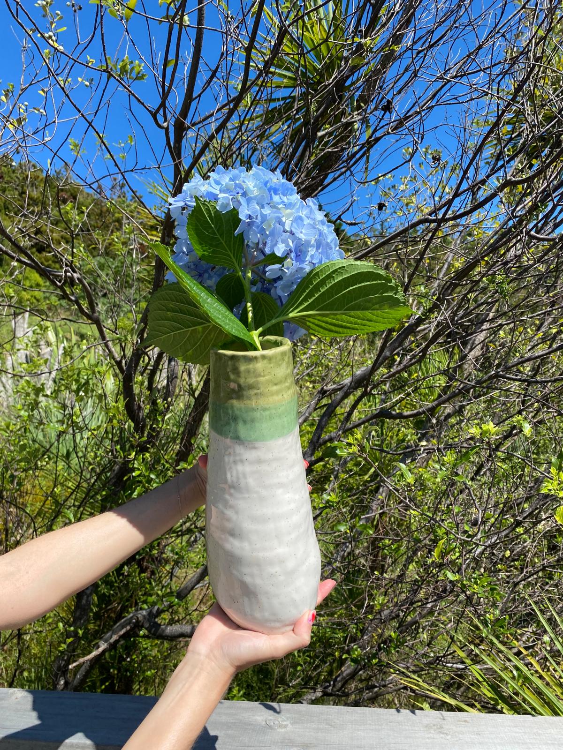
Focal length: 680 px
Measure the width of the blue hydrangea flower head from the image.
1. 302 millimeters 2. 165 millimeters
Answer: 2
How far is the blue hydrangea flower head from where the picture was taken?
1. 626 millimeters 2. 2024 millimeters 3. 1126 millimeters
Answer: 1
